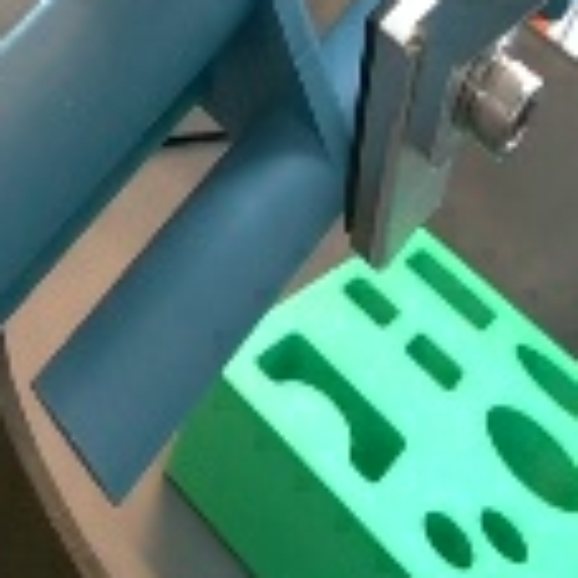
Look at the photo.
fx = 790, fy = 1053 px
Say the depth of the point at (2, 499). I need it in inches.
About 9.0 inches.
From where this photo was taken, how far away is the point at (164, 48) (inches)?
About 4.3 inches.
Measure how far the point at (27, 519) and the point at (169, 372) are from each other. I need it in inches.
About 5.0 inches.
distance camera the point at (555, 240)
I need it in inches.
About 22.2 inches.
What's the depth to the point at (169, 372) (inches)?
About 4.6 inches.
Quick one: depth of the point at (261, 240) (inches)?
About 4.8 inches.
